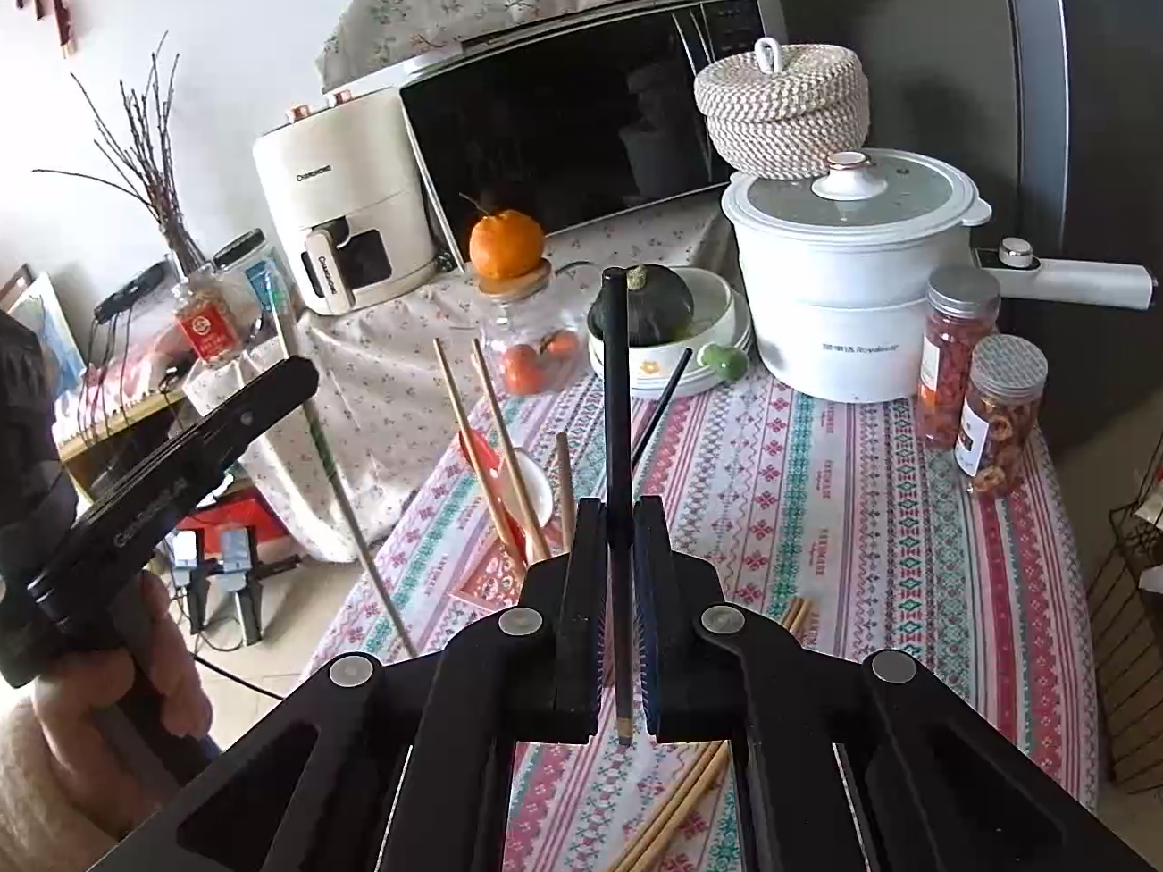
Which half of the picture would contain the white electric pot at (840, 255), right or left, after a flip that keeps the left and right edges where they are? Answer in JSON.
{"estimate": "right"}
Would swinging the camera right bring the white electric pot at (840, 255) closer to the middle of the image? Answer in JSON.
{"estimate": "yes"}
